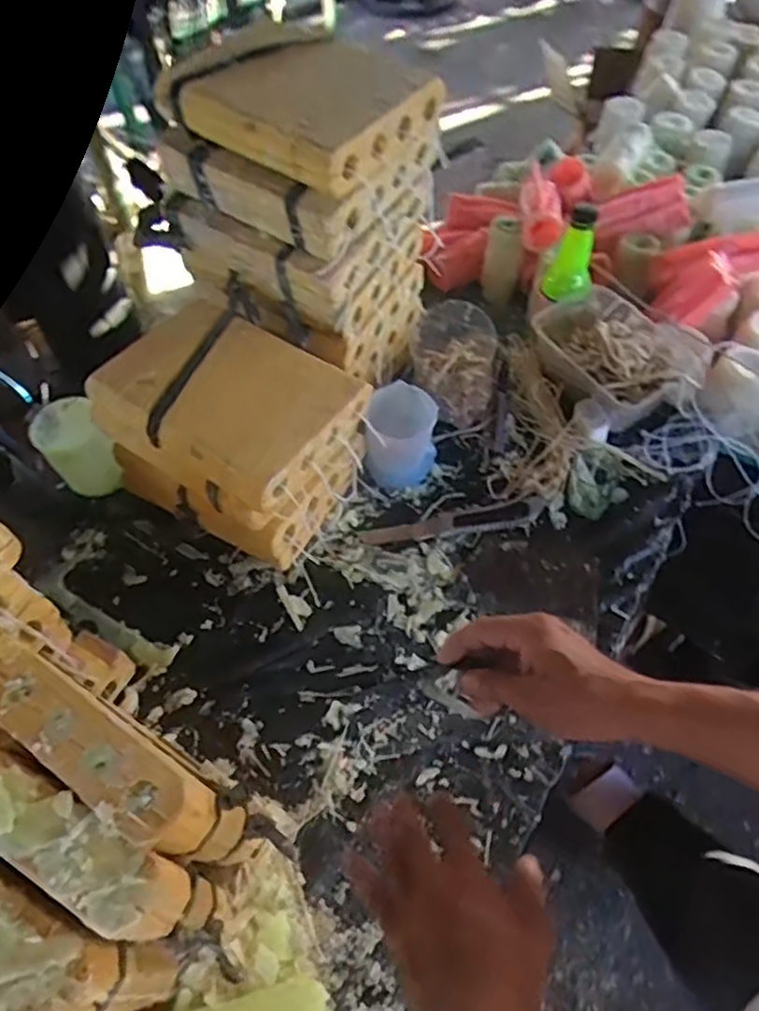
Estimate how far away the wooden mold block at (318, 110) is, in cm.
63.5
